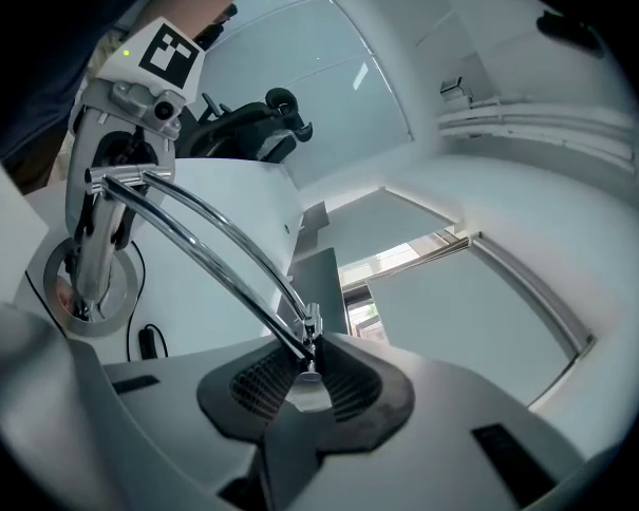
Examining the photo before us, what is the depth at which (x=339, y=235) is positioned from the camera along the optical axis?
4.146 feet

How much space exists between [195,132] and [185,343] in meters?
0.993

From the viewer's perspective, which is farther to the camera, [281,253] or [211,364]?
[281,253]

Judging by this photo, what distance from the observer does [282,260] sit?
0.780m

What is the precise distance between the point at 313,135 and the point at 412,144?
1.249 metres

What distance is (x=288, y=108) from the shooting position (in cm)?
74.8

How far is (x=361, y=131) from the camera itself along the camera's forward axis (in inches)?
62.98

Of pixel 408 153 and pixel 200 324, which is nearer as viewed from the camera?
pixel 200 324

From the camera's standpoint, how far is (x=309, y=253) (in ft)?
3.976

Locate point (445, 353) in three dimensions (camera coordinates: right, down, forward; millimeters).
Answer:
(385, 296, 370)

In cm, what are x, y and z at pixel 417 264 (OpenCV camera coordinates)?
(48.5, 4.4, 72.1)

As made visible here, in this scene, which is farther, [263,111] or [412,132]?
[412,132]

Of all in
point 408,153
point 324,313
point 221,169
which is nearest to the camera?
point 324,313

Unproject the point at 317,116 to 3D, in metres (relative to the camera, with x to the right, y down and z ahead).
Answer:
(-0.011, -1.631, 1.524)

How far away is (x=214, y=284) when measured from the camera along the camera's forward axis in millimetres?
357

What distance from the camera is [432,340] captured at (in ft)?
1.381

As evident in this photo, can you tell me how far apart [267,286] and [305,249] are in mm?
755

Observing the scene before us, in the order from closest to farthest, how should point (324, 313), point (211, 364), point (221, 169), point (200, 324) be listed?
point (211, 364) → point (200, 324) → point (324, 313) → point (221, 169)

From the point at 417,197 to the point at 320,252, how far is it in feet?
3.443

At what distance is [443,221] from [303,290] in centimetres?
94.1

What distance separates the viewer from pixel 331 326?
38.3cm

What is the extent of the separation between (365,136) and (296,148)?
85.5 cm

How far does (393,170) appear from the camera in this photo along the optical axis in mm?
1798
